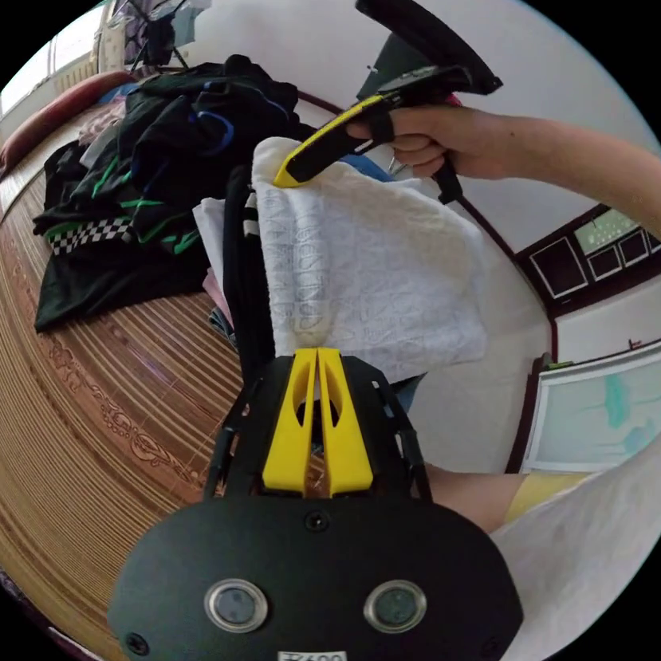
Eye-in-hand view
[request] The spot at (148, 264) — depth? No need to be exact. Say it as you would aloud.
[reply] two hundred seventy-three millimetres
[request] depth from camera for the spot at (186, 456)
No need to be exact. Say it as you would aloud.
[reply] two hundred thirty-three millimetres
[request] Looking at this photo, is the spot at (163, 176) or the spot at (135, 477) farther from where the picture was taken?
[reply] the spot at (163, 176)
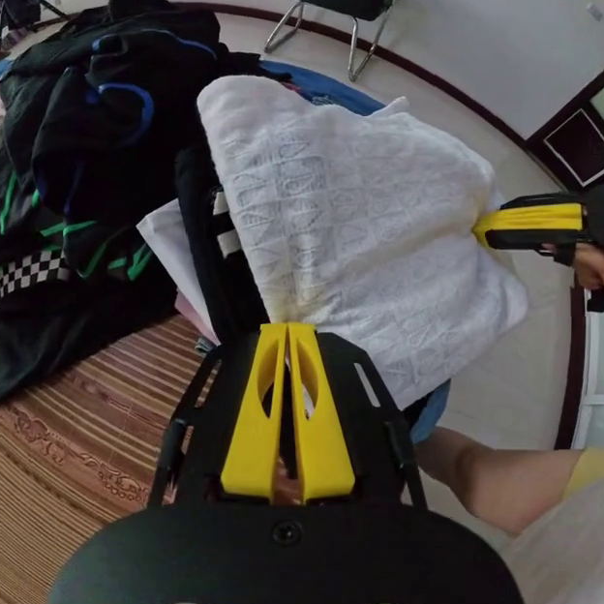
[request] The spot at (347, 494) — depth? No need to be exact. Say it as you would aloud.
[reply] fifty-eight millimetres
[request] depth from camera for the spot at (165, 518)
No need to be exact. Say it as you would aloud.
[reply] forty-one millimetres
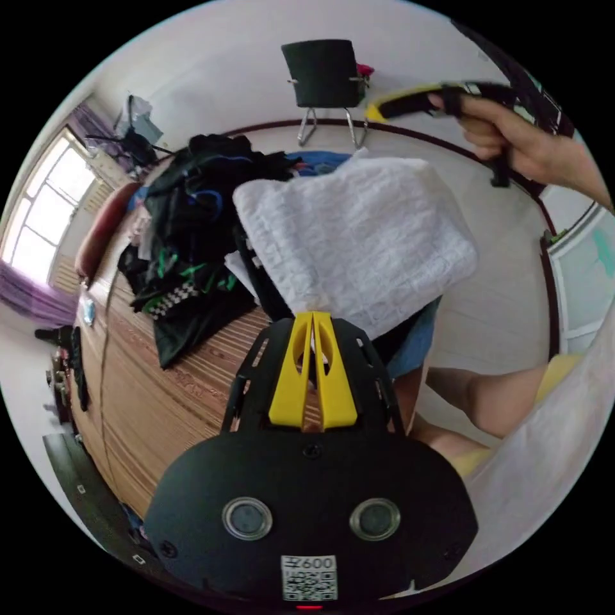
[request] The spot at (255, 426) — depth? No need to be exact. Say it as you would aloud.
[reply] fifty-seven millimetres
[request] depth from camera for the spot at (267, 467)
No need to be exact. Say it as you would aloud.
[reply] forty-one millimetres
